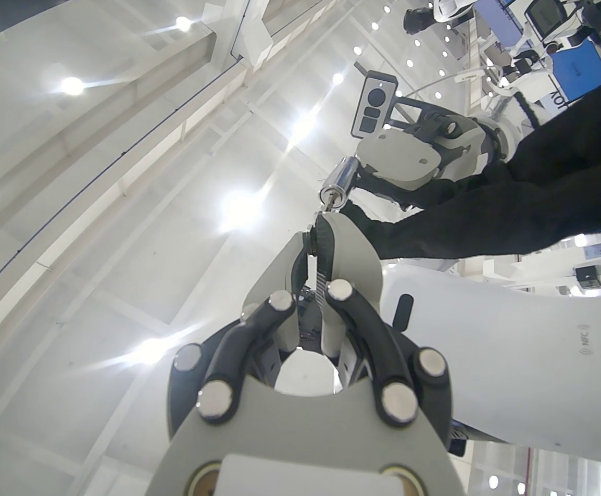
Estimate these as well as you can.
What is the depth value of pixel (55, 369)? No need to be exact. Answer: 2.4 metres
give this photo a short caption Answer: robot gripper pointing up toward a bright ceiling
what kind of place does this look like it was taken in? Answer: a bright, white indoor lab or workshop
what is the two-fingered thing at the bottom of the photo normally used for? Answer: it's a robot gripper, used for grabbing and holding objects.
